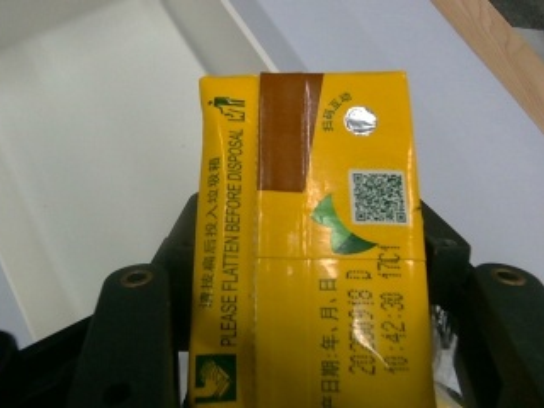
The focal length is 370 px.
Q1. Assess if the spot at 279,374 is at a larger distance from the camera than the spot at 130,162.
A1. no

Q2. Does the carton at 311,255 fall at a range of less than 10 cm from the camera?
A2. yes

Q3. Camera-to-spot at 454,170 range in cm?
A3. 29.1 cm

